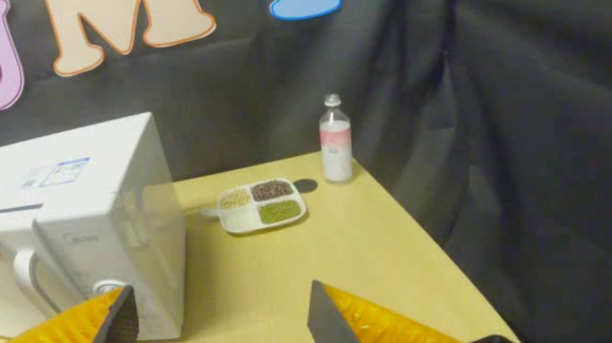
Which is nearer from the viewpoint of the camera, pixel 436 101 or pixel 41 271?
pixel 41 271

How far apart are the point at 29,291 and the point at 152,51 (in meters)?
0.570

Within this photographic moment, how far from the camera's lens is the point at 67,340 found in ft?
0.254

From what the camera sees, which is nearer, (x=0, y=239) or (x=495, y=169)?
(x=0, y=239)

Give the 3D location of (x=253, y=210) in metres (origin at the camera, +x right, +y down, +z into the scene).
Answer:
(-0.093, 0.080, 0.602)

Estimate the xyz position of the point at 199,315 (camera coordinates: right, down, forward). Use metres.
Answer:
(-0.130, 0.222, 0.402)

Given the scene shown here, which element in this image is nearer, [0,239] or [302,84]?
[0,239]

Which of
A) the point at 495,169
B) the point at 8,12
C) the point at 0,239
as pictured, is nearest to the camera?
the point at 0,239

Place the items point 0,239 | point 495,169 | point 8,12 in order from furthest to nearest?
point 495,169 → point 8,12 → point 0,239

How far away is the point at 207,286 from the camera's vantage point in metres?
0.453

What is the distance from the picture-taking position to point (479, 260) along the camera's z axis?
927 millimetres

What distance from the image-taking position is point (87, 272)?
26.2 centimetres

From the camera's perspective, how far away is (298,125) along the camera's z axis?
772mm

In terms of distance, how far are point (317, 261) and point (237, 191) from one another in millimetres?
261

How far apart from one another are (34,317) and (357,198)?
557 millimetres

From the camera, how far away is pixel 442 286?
0.410 m

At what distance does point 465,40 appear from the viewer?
71.7 cm

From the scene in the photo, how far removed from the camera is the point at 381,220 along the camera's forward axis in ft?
1.837

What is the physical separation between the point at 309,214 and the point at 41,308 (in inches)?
17.76

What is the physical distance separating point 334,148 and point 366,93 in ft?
0.736

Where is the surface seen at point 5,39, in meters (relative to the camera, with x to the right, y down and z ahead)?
(-0.637, -0.333, 0.467)

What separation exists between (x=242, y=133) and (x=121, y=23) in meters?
0.383

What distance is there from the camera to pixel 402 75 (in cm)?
77.6
